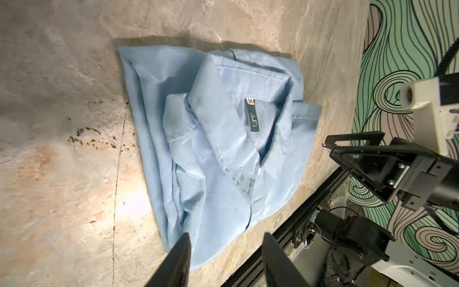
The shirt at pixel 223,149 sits 8.5 cm from the gripper's fingertips.
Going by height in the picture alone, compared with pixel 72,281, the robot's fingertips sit higher.
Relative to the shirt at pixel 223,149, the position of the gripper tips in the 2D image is lower.
